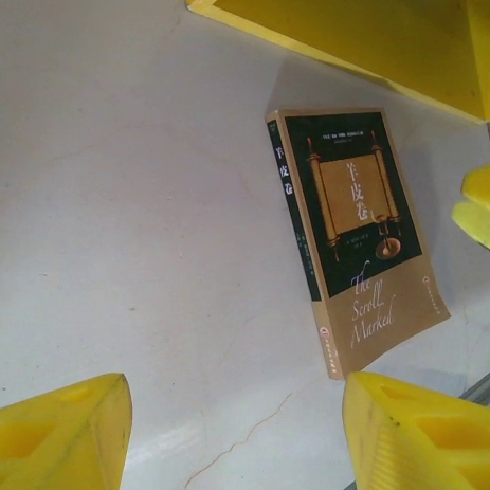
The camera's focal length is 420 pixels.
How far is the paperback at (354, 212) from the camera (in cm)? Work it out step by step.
Physical size ~ 20.7 cm
Endpoints: (328, 109), (390, 349)
Size in the image = sqrt((390 - 328)**2 + (349 - 109)**2) = 248 px
Depth = focal length * physical size / size in the image = 420 * 20.7 / 248 = 35.1 cm
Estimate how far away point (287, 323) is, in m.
0.301
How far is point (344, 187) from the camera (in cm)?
34.1
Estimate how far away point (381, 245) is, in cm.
35.9
